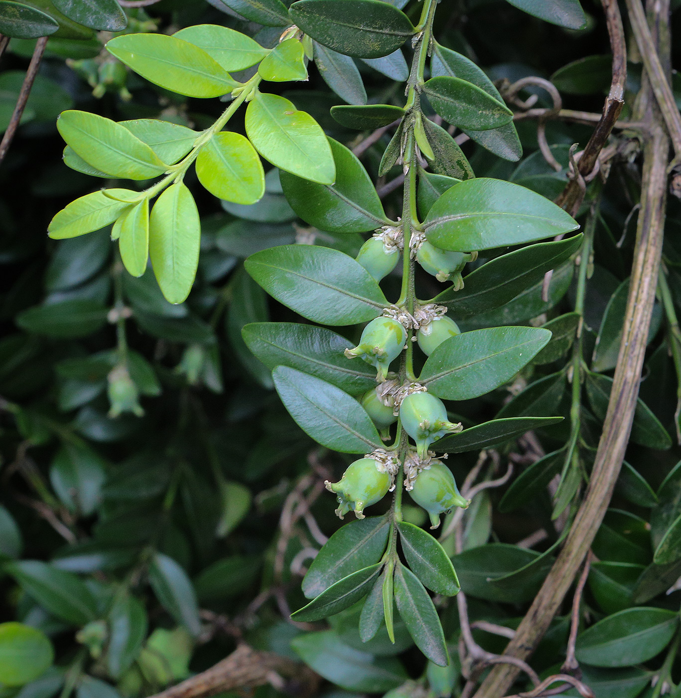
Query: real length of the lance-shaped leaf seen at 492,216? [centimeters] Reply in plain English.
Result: 2.0 cm or so.
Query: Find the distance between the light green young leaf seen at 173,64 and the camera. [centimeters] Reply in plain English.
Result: It's roughly 13.9 cm from the lens.
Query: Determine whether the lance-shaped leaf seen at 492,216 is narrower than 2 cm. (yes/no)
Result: yes
